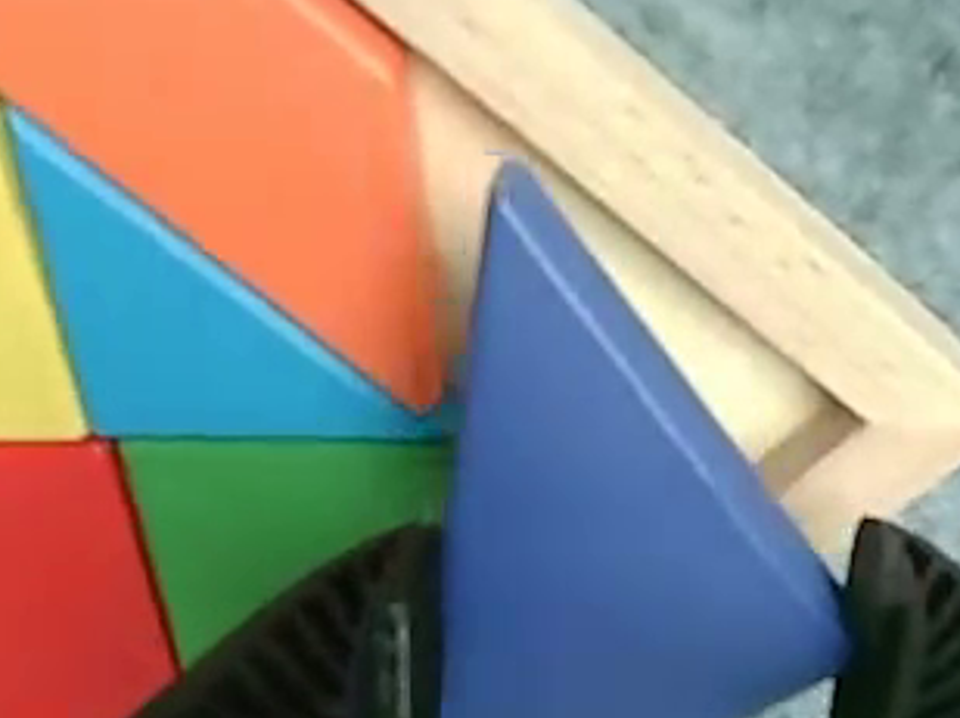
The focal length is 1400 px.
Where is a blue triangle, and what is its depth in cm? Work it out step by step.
Position in the image: (638, 601)
Edges: (445, 524), (825, 569)
Apparent size = √((825 − 445)² + (569 − 524)²) = 383 px
Physical size ≈ 3.2 cm
Depth = focal length × physical size ÷ apparent size = 1400 × 3.2 ÷ 383 = 11.7 cm
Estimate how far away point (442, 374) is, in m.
0.132
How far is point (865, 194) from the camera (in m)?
0.127
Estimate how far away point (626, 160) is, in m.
0.118
